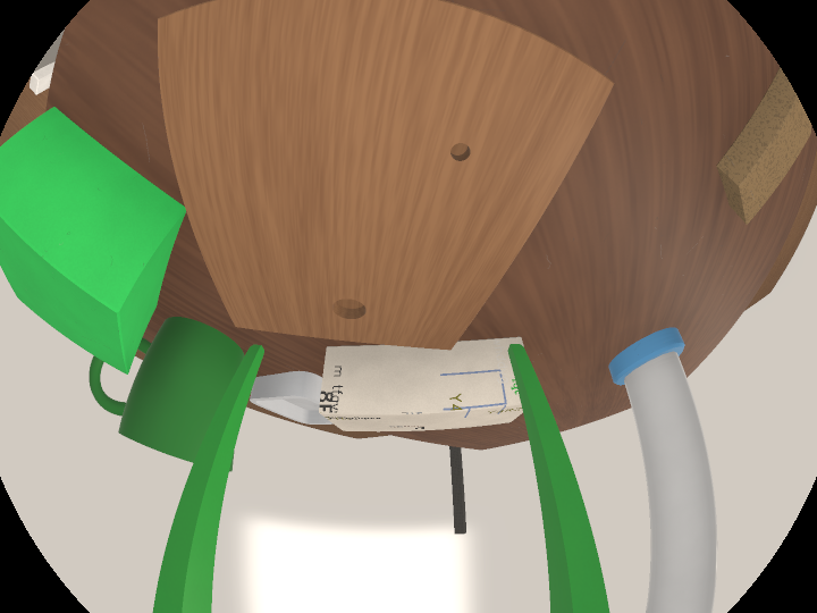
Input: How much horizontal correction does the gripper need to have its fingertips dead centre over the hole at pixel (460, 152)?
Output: About 5.9 cm
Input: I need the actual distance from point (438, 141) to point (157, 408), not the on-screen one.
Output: About 18.3 cm
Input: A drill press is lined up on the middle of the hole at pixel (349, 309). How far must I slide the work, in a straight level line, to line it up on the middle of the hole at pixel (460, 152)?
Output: About 7.9 cm
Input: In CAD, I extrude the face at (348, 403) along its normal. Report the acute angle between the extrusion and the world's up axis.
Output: About 90 degrees
